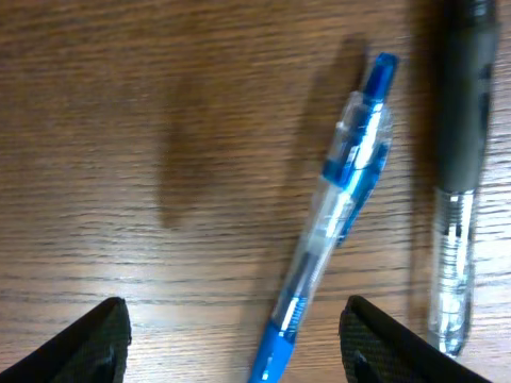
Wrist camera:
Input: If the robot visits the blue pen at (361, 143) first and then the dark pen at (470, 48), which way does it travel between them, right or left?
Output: right
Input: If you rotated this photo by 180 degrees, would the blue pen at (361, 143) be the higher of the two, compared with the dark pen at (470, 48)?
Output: yes
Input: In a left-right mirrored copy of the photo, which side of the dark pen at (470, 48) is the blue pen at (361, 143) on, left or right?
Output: right
